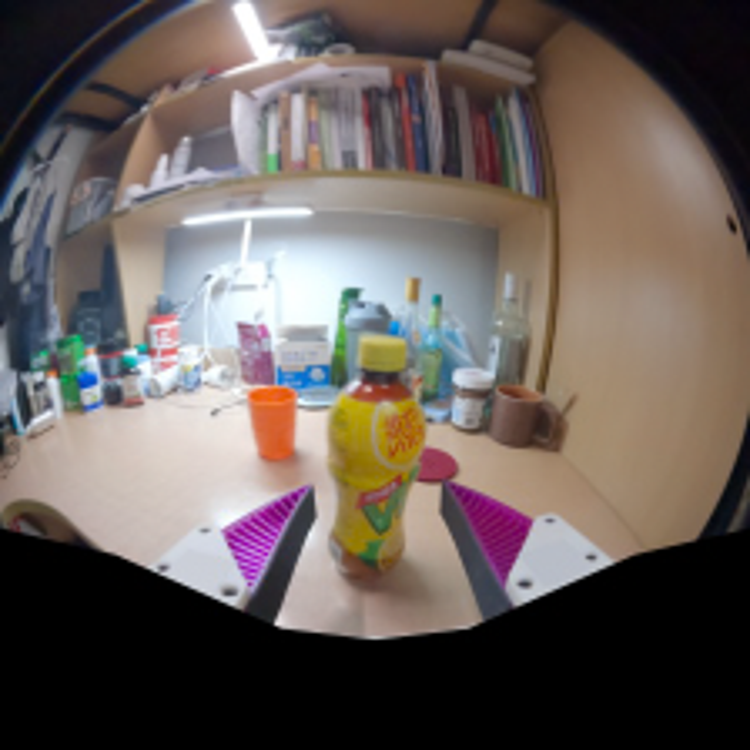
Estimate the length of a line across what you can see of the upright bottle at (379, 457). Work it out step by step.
Physical size ≈ 5.8 cm
Endpoints: (329, 457), (420, 457)
Size in the image = 420 − 329 = 91 px
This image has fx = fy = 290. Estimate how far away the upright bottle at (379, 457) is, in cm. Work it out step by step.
Depth = focal length × physical size / size in the image = 290 × 5.8 / 91 = 18.5 cm
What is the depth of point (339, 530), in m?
0.20
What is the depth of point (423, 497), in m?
0.34
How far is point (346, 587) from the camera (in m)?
0.21
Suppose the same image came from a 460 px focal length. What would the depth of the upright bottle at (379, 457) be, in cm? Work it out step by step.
Depth = focal length × physical size / size in the image = 460 × 5.8 / 91 = 29.3 cm
